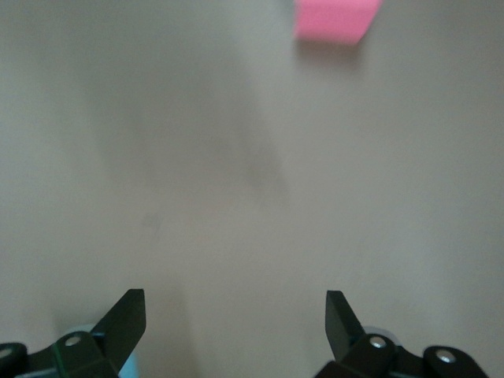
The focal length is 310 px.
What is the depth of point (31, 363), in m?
0.101
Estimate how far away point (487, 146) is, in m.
0.269
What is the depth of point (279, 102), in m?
0.285
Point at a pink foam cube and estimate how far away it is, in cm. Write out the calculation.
Position in the image: (342, 21)
Opposite edges: (295, 22), (371, 22)
Size in pixels = 371 - 295 = 76 px
Actual size ≈ 5.9 cm
Depth = focal length · actual size / size in pixels = 310 · 5.9 / 76 = 24.1 cm
